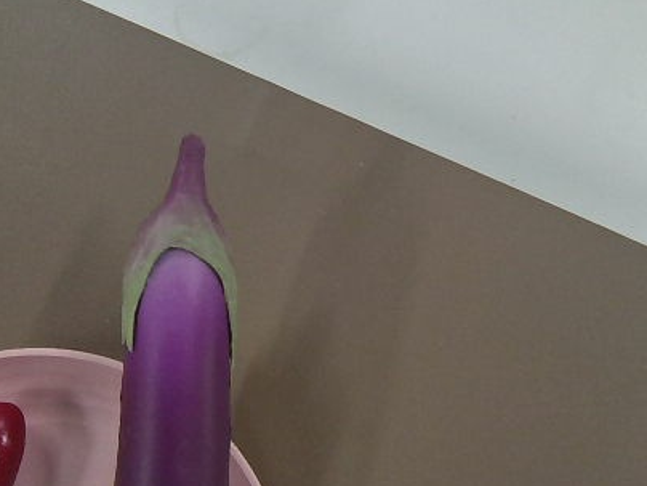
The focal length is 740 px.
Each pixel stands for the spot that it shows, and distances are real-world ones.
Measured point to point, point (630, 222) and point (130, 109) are 0.272 m apart.
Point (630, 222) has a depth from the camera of 0.412 m.
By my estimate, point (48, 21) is 0.352 m from the camera.
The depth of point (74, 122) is 0.338 m.
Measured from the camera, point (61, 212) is 0.327 m away.
